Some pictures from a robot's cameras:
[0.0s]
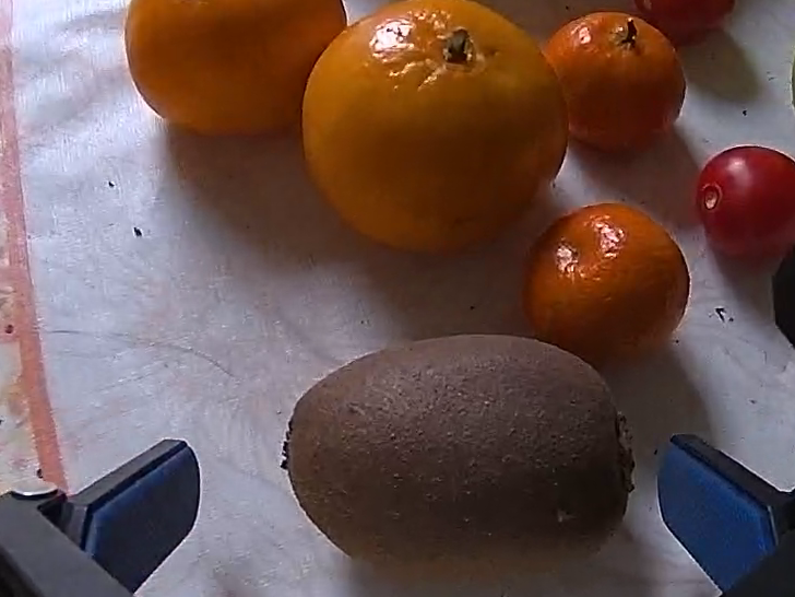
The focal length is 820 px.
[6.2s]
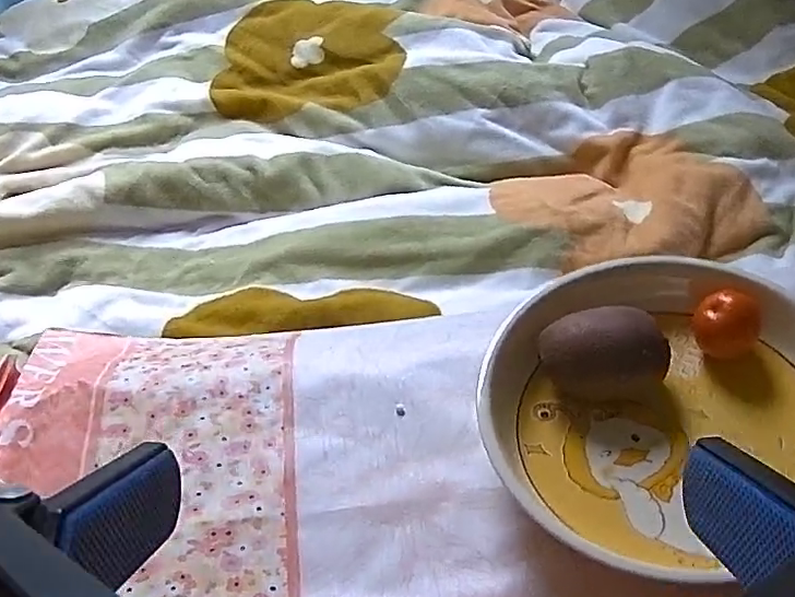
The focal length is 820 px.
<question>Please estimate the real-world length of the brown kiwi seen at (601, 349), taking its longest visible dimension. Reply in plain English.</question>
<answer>I make the brown kiwi seen at (601, 349) about 6.3 centimetres.</answer>
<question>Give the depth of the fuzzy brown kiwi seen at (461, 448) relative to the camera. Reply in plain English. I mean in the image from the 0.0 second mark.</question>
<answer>The depth is 14.0 centimetres.</answer>
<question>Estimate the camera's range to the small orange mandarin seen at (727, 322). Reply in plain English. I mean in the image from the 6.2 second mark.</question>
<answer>40.3 centimetres.</answer>
